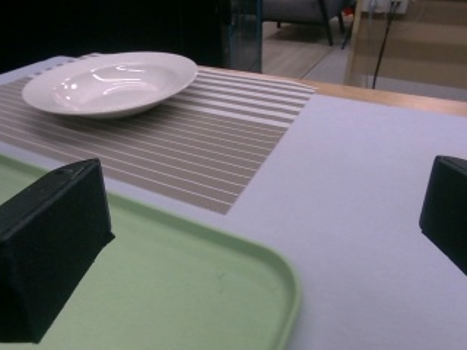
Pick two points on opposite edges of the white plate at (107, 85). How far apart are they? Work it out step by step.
Physical size ≈ 20.1 cm
Edges: (22, 93), (194, 79)
Size in the image = √((194 − 22)² + (93 − 79)²) = 173 px
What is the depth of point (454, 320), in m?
0.177
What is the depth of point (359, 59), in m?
1.433
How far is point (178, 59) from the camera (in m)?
0.456
